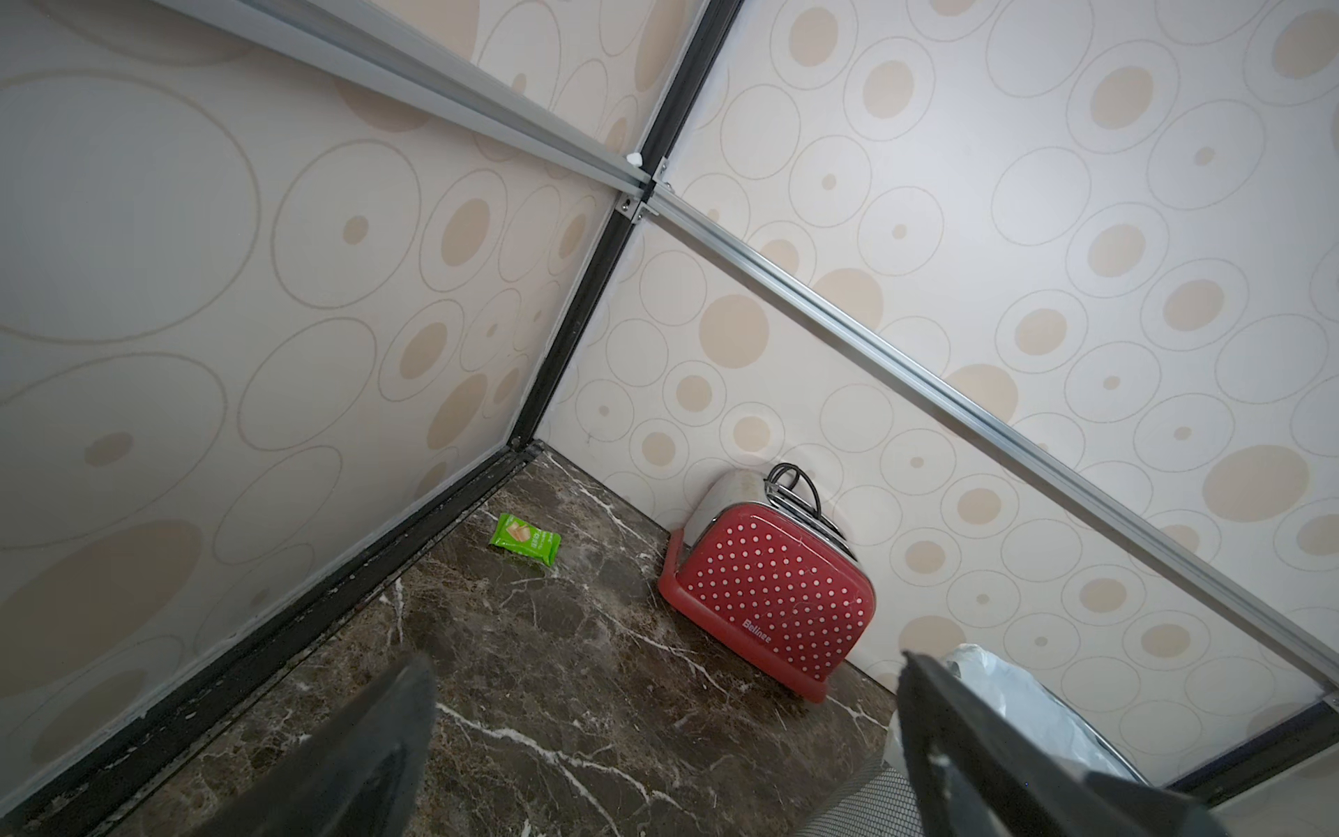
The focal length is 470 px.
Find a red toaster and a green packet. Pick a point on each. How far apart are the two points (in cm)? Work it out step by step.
Red toaster: pixel (764, 577), depth ≈ 61.7 cm
Green packet: pixel (518, 536), depth ≈ 59.1 cm
Difference in the image plane ≈ 32.2 cm
Depth difference = 61.7 − 59.1 = 2.6 cm
Straight-line distance = √(difference in the image plane² + depth difference²) = √(32.2² + 2.6²) = 32.3 cm
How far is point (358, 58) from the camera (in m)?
0.201
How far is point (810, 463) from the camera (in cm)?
75.2
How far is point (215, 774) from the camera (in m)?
0.309
